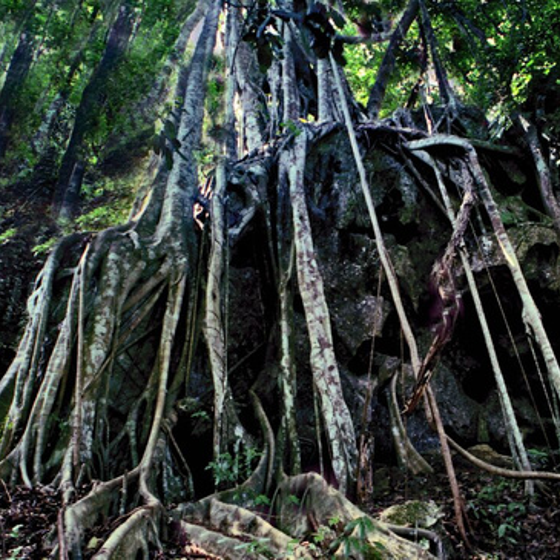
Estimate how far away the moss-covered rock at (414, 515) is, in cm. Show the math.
Endpoints: (378, 514), (443, 514)
True size ≈ 32.9 cm
Apparent size = 443 − 378 = 65 px
Focal length ≈ 490 px
Distance = focal length × true size / apparent size = 490 × 32.9 / 65 = 248.0 cm
